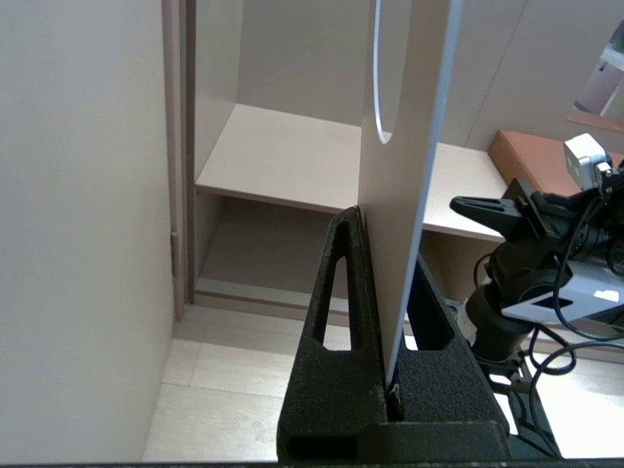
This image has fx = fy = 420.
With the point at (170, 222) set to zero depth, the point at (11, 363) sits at -0.56 m.
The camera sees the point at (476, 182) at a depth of 1.17 m.
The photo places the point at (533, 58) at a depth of 1.14 m.
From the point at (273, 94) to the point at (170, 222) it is 0.57 m.
